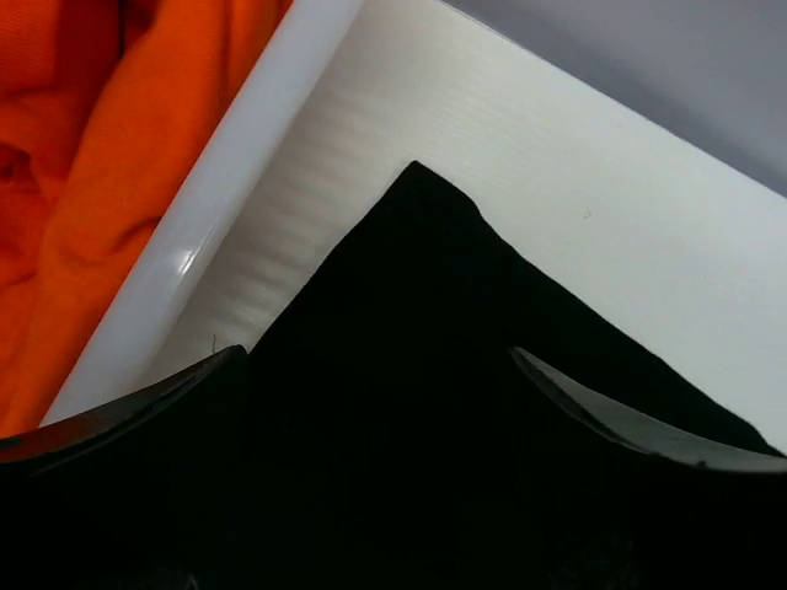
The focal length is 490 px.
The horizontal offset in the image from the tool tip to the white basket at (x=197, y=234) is 49 mm to the left.
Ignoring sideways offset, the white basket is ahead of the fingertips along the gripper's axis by 17 mm.
